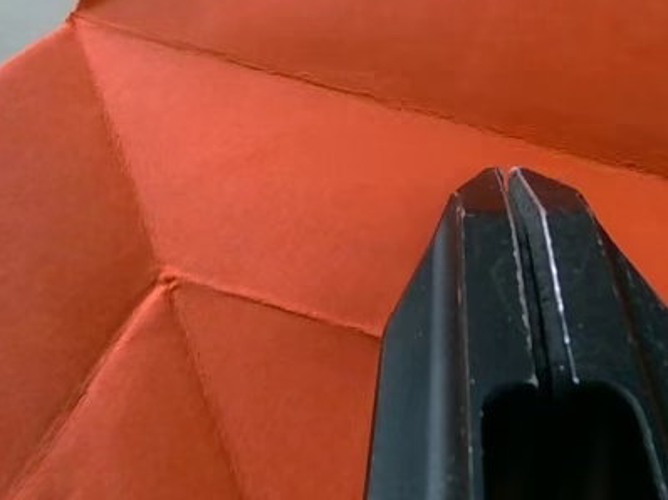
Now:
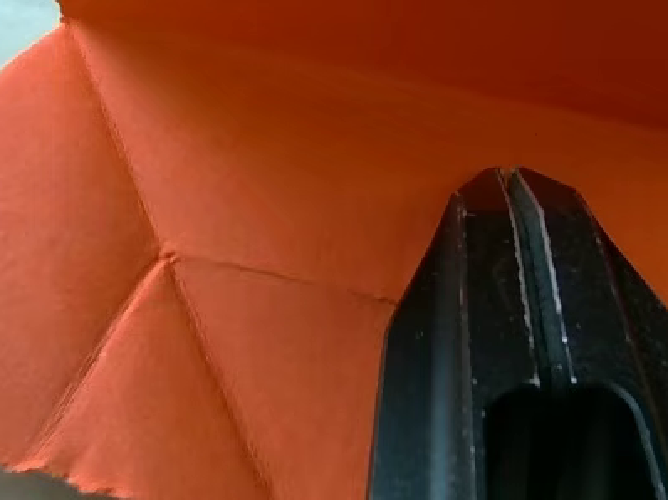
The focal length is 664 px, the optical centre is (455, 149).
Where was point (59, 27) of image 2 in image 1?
[64, 27]
